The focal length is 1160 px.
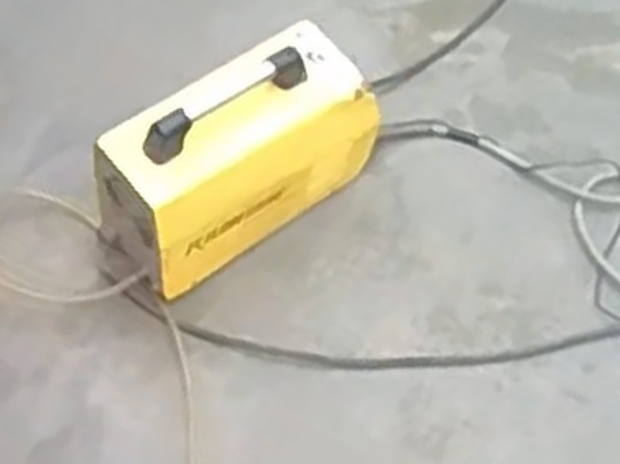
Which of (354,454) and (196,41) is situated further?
(196,41)

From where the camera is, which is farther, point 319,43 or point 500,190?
point 500,190

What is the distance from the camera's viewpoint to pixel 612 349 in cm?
172.5

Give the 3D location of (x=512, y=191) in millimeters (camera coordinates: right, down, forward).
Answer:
(319, -64, 1864)

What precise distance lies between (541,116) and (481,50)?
0.167 m

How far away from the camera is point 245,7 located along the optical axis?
2.005 meters

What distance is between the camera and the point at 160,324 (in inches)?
65.06

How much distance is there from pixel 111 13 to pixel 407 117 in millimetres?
531

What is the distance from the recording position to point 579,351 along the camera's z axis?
5.633ft

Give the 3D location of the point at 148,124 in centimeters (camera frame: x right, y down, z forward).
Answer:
(-21.1, -14.1, 151.7)

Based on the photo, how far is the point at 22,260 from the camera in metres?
1.717

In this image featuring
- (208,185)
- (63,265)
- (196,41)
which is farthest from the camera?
(196,41)

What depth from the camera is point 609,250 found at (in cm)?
183.4

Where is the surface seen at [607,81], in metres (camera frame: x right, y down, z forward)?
(0.499, -0.253, 1.997)

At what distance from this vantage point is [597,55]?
202.7 cm

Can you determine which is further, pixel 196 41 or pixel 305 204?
pixel 196 41

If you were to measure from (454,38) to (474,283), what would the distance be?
1.659 feet

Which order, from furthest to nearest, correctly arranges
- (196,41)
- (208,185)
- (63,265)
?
(196,41)
(63,265)
(208,185)

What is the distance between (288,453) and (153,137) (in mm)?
458

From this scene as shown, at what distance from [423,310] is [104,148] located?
0.528m

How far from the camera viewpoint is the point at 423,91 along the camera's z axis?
1.958 meters

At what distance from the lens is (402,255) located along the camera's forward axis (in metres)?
1.768

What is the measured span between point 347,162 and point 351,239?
139 mm
